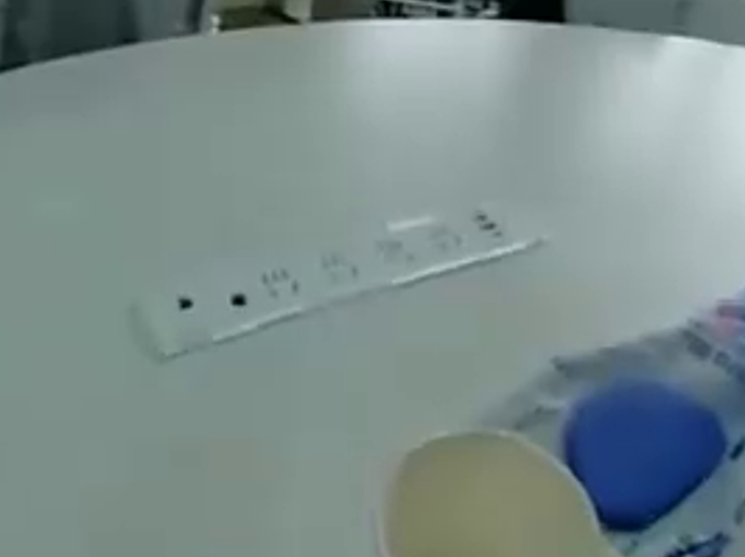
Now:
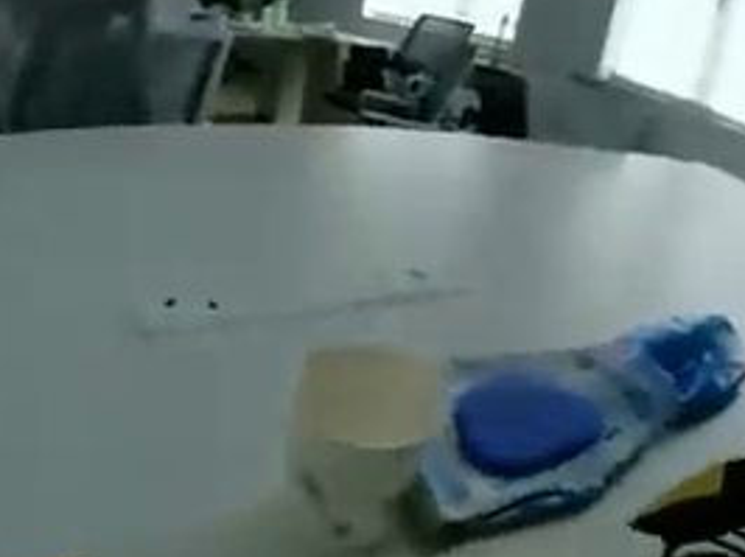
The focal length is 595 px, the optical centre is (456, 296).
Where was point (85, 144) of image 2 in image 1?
[70, 79]
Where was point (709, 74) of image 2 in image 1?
out of view
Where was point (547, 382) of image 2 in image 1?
[660, 385]
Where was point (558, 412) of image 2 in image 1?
[680, 431]
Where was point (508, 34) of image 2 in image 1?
out of view
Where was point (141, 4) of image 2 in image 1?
out of view
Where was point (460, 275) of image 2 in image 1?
[534, 222]
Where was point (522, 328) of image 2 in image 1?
[616, 297]
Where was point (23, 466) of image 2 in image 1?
out of view
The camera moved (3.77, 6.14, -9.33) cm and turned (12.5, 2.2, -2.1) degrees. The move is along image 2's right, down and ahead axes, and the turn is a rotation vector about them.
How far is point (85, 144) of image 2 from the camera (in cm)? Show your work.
In image 1: (70, 79)
Lens distortion: too large to triangulate
Estimated depth ≈ 68.6 cm
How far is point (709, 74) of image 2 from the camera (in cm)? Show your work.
In image 1: out of view, so can't triangulate
Estimated depth ≈ 226.3 cm
